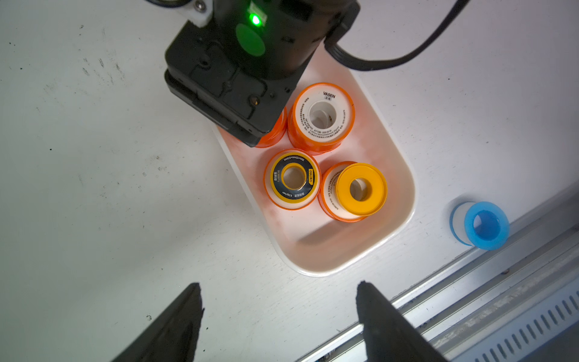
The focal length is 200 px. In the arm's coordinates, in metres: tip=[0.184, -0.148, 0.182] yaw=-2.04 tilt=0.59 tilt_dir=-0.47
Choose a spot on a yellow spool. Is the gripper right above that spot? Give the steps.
Yellow spool: pixel (360, 174)
Where the gripper would land: (286, 237)
Error right in the image ≈ 0.085 m
Error up in the image ≈ 0.071 m
Image right, in the arm's axes = (cos(yaw), sin(yaw)) = (cos(-2.04), sin(-2.04)) = (-0.452, -0.892)
Image up, in the arm's axes = (-sin(yaw), cos(yaw)) = (0.892, -0.452)
Move = error right × image right + error up × image up = 0.085 × (-0.452, -0.892) + 0.071 × (0.892, -0.452) = (0.025, -0.108) m
New position = tip + move = (0.184, -0.148) + (0.025, -0.108) = (0.209, -0.256) m
Length of the move = √(0.025² + (-0.108)²) = 0.111 m
Lined up (within 0.02 m)? 0.111 ≥ 0.02, so no
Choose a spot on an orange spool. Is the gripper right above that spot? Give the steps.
Orange spool: pixel (322, 113)
Where the gripper would land: (286, 237)
Error right in the image ≈ 0.044 m
Error up in the image ≈ 0.141 m
Image right, in the arm's axes = (cos(yaw), sin(yaw)) = (cos(-2.04), sin(-2.04)) = (-0.452, -0.892)
Image up, in the arm's axes = (-sin(yaw), cos(yaw)) = (0.892, -0.452)
Move = error right × image right + error up × image up = 0.044 × (-0.452, -0.892) + 0.141 × (0.892, -0.452) = (0.106, -0.103) m
New position = tip + move = (0.184, -0.148) + (0.106, -0.103) = (0.290, -0.251) m
Length of the move = √(0.106² + (-0.103)²) = 0.148 m
Lined up (within 0.02 m)? 0.148 ≥ 0.02, so no
